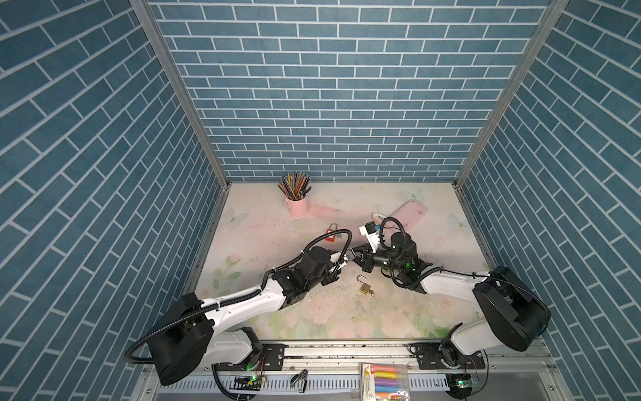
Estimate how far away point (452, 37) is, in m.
0.786
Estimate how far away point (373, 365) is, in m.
0.728
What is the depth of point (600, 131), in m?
0.611
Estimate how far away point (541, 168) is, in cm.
78.0
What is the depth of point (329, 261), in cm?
63.9
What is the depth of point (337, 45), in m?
0.798
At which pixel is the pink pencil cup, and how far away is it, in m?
(299, 209), 1.067 m
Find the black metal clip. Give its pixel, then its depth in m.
(302, 375), 0.708 m
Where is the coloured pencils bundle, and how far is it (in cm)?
(295, 185), 105.4 cm
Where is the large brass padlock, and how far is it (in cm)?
(364, 288), 88.2 cm
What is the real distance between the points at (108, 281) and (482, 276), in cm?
87.7
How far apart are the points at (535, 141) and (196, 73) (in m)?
1.174
